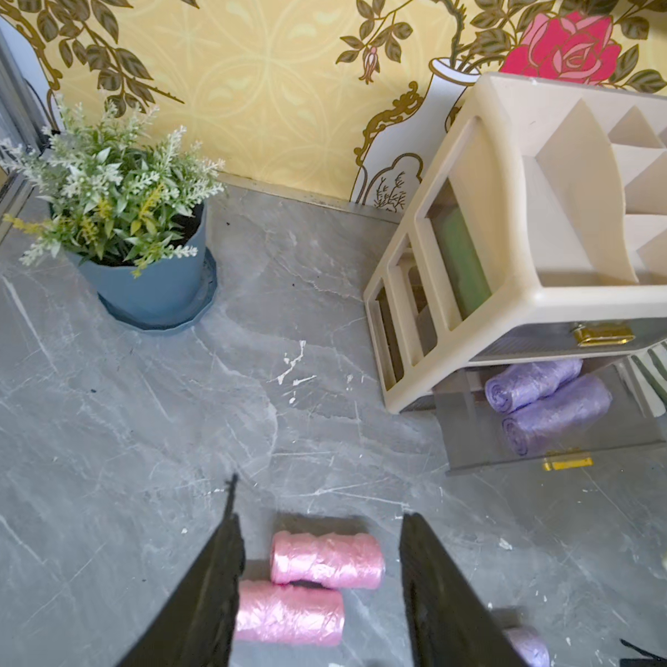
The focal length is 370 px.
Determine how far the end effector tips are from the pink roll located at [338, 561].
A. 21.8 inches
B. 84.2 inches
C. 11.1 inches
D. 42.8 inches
C. 11.1 inches
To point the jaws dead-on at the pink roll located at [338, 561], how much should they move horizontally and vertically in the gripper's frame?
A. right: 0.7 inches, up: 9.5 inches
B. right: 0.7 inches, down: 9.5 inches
B. right: 0.7 inches, down: 9.5 inches
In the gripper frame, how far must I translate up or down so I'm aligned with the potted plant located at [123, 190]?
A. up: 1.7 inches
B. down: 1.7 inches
A. up: 1.7 inches
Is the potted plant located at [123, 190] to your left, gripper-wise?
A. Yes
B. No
A. Yes
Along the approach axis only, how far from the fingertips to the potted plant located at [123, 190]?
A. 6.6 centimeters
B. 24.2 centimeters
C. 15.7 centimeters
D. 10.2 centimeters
B. 24.2 centimeters
